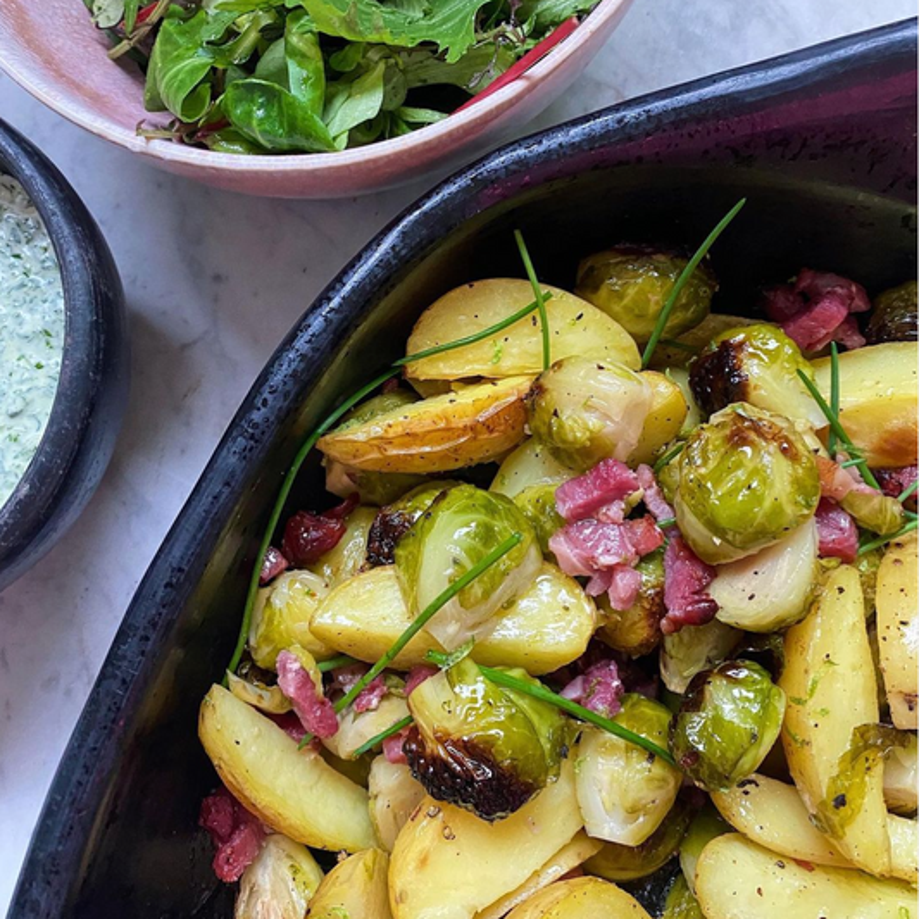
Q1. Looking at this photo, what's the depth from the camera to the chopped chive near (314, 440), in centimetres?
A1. Roughly 39.0 centimetres.

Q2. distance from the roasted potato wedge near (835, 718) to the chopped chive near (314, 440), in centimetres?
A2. It comes to 13.0 centimetres.

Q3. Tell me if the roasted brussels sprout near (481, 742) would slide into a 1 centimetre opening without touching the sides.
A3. No

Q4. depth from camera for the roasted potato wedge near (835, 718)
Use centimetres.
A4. It's roughly 35.7 centimetres from the lens.

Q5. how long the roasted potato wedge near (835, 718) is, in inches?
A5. Around 2.4 inches long.

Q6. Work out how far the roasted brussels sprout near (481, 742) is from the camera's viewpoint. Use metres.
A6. About 0.353 metres.

